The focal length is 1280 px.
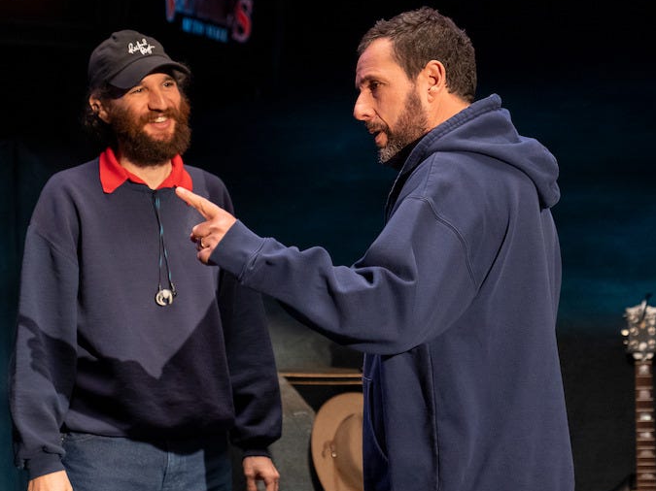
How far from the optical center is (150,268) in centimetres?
337

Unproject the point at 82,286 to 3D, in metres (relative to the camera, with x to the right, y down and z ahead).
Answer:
(-0.63, 0.11, 3.31)

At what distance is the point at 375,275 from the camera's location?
238 centimetres

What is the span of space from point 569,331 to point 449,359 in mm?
2961

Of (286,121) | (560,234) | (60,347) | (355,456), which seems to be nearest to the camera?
(60,347)

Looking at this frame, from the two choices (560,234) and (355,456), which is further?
(560,234)

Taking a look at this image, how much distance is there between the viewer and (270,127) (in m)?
6.67

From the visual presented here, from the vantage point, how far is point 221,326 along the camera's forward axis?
345 cm

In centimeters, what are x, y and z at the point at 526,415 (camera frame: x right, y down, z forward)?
(39, 34, 251)

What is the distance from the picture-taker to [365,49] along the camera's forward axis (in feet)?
9.11

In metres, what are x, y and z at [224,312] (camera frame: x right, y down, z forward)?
(-0.29, 0.19, 3.61)

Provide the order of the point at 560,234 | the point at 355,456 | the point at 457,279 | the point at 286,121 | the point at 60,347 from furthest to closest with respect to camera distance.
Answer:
the point at 286,121, the point at 560,234, the point at 355,456, the point at 60,347, the point at 457,279

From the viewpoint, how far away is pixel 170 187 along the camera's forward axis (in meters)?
3.51

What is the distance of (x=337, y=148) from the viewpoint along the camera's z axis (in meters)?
6.35

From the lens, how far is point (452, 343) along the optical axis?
8.20ft

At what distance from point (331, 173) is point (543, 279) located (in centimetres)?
370

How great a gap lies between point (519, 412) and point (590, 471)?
2.92 meters

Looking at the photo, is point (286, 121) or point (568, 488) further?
point (286, 121)

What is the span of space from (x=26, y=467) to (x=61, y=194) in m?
0.71

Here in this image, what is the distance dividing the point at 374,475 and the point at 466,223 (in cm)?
56

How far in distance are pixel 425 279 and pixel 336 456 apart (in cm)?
222

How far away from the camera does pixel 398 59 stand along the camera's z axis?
270 centimetres

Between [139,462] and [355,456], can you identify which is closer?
[139,462]
